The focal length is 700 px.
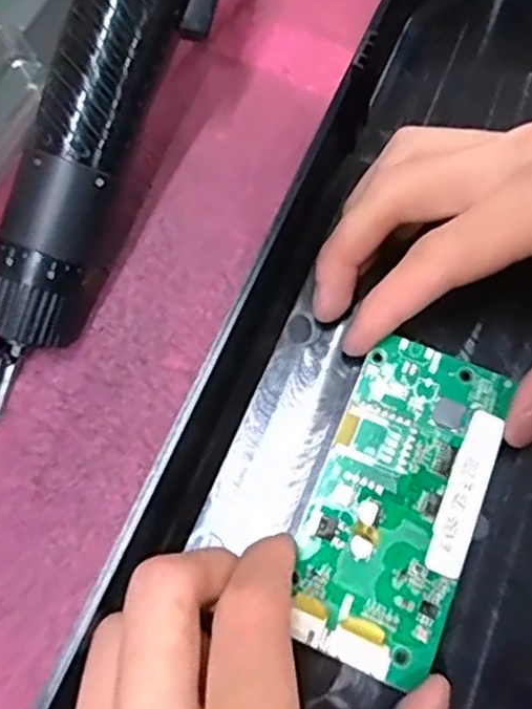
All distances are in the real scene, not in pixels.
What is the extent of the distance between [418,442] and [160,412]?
88 mm

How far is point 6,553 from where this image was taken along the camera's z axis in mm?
234

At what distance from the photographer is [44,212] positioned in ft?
0.748

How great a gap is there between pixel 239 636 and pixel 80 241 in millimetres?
133

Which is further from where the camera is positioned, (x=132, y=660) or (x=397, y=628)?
(x=397, y=628)

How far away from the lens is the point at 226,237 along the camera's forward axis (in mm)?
267

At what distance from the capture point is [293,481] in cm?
23.1

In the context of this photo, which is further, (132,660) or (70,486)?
(70,486)

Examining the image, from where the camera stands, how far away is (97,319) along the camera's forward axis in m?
0.259

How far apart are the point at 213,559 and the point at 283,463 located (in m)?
0.048

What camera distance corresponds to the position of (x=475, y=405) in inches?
8.76

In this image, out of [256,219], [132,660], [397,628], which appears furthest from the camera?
[256,219]

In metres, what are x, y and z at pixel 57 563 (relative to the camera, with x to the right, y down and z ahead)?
(-0.065, 0.065, 0.231)

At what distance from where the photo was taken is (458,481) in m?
0.217

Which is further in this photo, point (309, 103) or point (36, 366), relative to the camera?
point (309, 103)

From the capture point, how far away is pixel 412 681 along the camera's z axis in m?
0.204

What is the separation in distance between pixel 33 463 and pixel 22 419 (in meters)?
0.016

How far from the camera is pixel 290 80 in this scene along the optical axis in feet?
0.934

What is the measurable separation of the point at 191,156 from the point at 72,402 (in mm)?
106

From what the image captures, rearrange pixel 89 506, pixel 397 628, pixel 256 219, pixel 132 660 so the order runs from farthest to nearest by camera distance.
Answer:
pixel 256 219, pixel 89 506, pixel 397 628, pixel 132 660

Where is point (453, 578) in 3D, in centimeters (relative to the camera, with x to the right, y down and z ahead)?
(5.4, 6.4, 20.9)

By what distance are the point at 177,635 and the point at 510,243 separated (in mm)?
135

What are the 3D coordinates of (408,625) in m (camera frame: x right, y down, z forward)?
(0.041, 0.076, 0.207)
